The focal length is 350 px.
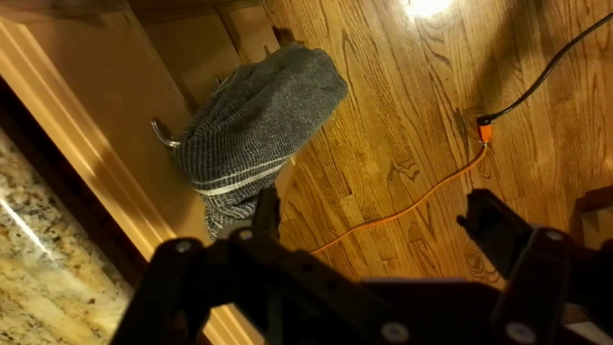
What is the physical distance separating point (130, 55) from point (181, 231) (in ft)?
0.481

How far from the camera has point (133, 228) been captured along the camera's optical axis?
0.242 m

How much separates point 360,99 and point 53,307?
963mm

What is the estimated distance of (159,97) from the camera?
0.300 metres

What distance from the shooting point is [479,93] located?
3.336 ft

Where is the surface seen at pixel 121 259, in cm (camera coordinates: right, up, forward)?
(-13.9, -6.4, 26.3)

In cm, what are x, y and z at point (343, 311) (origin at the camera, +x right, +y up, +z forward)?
(0.7, -2.9, 7.4)

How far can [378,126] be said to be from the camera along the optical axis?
3.604 ft

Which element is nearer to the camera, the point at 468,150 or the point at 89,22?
the point at 89,22

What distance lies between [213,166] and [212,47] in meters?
0.300

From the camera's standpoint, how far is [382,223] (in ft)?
4.158

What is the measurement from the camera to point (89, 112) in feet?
0.733

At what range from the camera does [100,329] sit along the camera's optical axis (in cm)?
21.6

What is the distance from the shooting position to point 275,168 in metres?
0.348

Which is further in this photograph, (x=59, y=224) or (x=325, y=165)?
(x=325, y=165)

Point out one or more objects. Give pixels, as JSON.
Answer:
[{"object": "orange cord", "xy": [408, 209]}]

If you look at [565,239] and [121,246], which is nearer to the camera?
[565,239]

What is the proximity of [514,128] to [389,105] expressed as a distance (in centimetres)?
37.7
